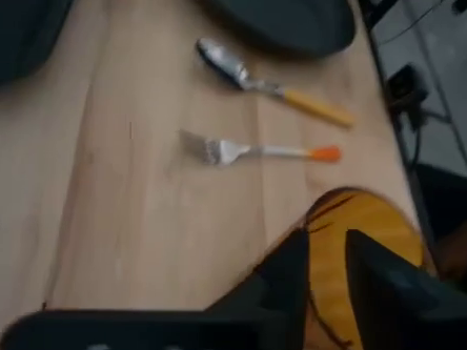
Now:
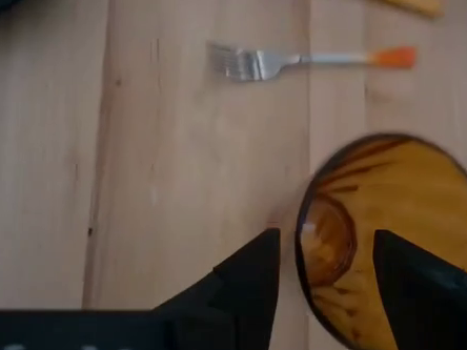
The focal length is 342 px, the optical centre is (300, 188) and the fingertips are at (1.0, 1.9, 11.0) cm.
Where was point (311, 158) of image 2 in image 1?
[267, 233]
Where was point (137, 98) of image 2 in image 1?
[109, 173]
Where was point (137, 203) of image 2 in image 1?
[100, 273]
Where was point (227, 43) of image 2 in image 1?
[197, 133]
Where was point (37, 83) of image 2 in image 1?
[9, 154]
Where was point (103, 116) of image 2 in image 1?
[71, 190]
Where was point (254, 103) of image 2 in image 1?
[216, 183]
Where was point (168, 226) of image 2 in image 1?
[132, 296]
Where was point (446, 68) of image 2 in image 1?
[362, 164]
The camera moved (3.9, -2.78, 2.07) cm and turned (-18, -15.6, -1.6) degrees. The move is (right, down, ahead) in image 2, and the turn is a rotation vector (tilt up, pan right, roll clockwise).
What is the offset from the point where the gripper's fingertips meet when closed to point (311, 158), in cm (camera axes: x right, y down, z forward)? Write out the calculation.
Match in image 1: (267, 233)
Lens distortion: small
Corrected for the turn = (267, 233) rotated by (18, 15.6, 1.6) degrees = (362, 124)
Shift in x = 362 - 311 = 51 px
Pixels from centre = 362 - 300 = 62 px
Depth = (focal length * move right - pixels from centre * move ahead) / shift = (342 * 3.9 - 62 * 2.07) / 51 = (1333.8 - 128.34) / 51 = 1205.46 / 51 = 23.6 cm
Right of the camera = (x - centre x) * depth / focal length = (311 - 300) * 23.6 / 342 = 0.8 cm
Down from the camera = (y - centre y) * depth / focal length = (158 - 188) * 23.6 / 342 = -2.1 cm
From the fingertips = (right, down, depth) - fingertips = (0.8, -2.1, 23.6) - (1.0, 1.9, 11.0) = (-0.2, -4.0, 12.6) cm
Would the fingertips close on that exact spot? no
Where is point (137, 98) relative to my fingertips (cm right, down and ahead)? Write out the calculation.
Match in image 1: (109, 173)
Lens distortion: small
Corrected for the turn = (109, 173) rotated by (18, 15.6, 1.6) degrees = (212, 63)
Shift in x = 212 - 137 = 75 px
Pixels from centre = 212 - 300 = -88 px
Depth = (focal length * move right - pixels from centre * move ahead) / shift = (342 * 3.9 - (-88) * 2.07) / 75 = (1333.8 - (-182.16)) / 75 = 1515.96 / 75 = 20.2 cm
Right of the camera = (x - centre x) * depth / focal length = (137 - 300) * 20.2 / 342 = -9.6 cm
Down from the camera = (y - centre y) * depth / focal length = (98 - 188) * 20.2 / 342 = -5.3 cm
From the fingertips = (right, down, depth) - fingertips = (-9.6, -5.3, 20.2) - (1.0, 1.9, 11.0) = (-10.6, -7.2, 9.2) cm
Would the fingertips close on that exact spot? no
